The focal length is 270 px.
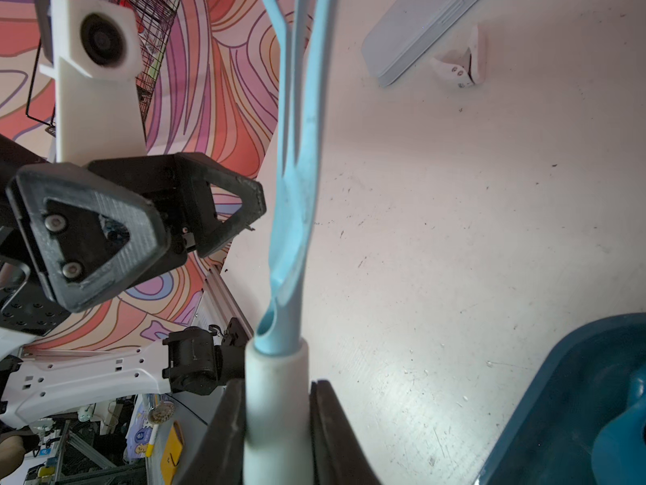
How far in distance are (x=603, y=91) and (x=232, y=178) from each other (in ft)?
1.018

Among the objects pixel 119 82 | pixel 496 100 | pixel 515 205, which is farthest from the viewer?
pixel 496 100

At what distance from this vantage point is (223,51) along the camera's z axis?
1.892 feet

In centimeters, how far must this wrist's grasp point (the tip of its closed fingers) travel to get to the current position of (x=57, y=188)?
12.8

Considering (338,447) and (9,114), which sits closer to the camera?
(338,447)

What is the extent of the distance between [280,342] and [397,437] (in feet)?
0.922

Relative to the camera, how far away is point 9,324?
19.3 centimetres

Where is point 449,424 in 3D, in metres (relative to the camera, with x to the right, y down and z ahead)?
(0.113, 0.155, 0.268)

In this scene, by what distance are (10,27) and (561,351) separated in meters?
0.755

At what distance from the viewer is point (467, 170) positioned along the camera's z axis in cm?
31.3

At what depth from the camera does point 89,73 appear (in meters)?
0.128

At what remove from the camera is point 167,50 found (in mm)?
513

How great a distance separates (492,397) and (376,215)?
0.697 ft

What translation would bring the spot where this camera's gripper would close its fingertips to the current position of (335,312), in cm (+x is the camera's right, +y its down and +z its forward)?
(2.8, 4.0, 28.9)

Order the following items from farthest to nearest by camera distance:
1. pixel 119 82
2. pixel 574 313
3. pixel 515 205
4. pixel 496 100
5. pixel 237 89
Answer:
pixel 237 89 → pixel 496 100 → pixel 515 205 → pixel 574 313 → pixel 119 82

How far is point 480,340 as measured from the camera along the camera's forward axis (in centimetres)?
26.8

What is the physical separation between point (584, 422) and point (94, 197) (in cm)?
32.4

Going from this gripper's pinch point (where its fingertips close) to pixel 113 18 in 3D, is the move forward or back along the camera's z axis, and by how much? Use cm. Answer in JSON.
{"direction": "forward", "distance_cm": 3.8}

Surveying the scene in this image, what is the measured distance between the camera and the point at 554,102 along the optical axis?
0.911 feet

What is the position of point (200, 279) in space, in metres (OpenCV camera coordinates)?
(-0.339, 0.093, 0.706)

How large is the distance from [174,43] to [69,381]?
0.590 m

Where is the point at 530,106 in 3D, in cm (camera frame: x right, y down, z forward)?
(19.4, -12.1, 29.0)

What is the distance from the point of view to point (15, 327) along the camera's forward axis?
197 mm

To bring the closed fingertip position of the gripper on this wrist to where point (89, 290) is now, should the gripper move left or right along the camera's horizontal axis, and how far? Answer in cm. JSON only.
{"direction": "left", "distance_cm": 10.1}

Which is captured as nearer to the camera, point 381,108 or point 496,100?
point 496,100

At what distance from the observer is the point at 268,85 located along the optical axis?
2.152 feet

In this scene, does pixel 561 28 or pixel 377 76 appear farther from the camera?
pixel 377 76
